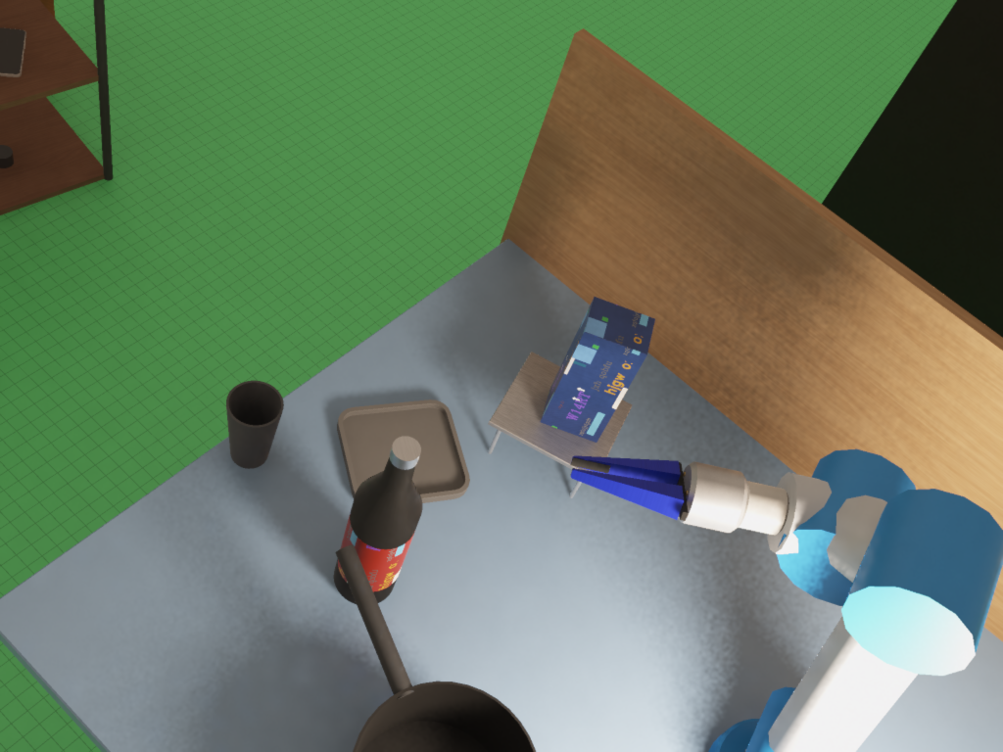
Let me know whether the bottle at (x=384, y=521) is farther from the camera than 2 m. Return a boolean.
False
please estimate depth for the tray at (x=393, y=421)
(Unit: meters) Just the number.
1.50
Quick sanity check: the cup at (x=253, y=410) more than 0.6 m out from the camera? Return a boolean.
True
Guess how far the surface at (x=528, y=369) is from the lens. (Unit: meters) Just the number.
1.51
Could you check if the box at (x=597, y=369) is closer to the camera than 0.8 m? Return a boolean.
False
